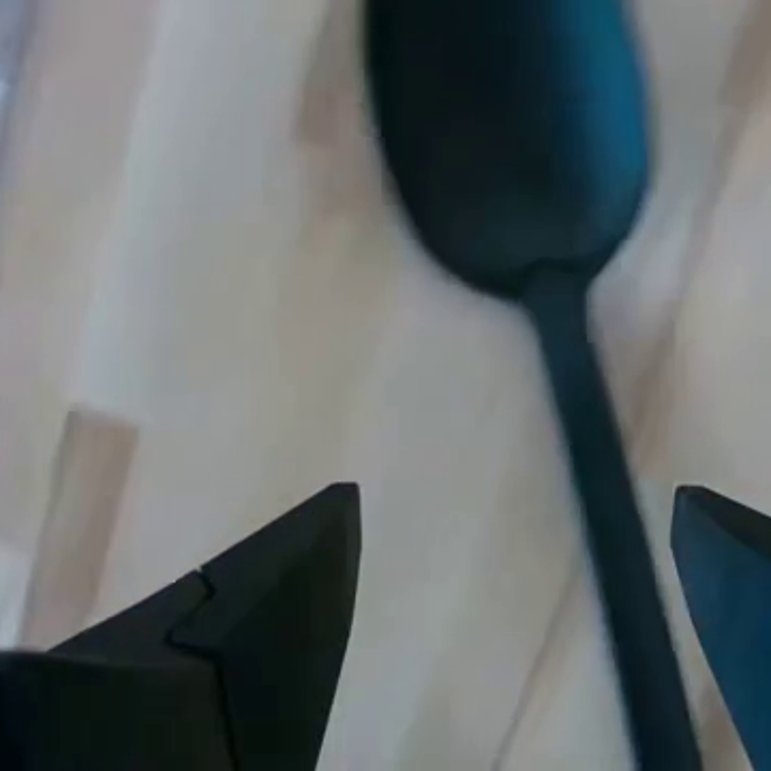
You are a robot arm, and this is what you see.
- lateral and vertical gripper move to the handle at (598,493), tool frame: Right: 3 cm / down: 4 cm
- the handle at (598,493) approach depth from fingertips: 9 cm
